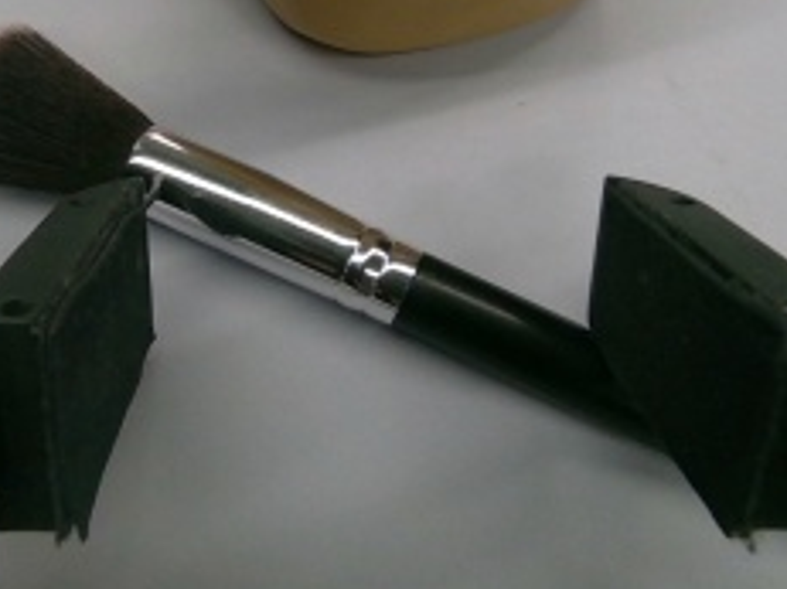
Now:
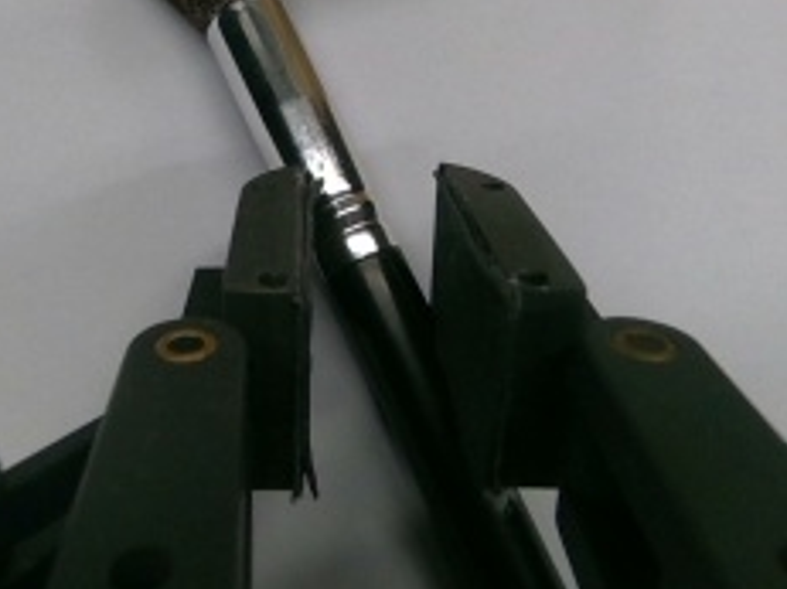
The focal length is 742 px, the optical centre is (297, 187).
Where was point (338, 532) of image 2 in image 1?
out of view
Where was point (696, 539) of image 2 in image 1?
on the gripper
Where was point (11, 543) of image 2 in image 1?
on the gripper
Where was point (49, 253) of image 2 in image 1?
out of view
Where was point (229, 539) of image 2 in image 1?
on the gripper
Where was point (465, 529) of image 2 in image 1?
on the gripper
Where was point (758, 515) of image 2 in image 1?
on the gripper
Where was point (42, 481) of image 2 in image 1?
on the gripper
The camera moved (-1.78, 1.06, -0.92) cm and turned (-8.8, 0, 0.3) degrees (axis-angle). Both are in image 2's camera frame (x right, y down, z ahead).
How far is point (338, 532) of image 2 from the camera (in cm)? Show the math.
In image 1: out of view, so can't triangulate
Depth ≈ 10.1 cm
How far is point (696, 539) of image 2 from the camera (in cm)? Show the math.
In image 1: it moves with the camera, so can't triangulate
Depth ≈ 4.9 cm
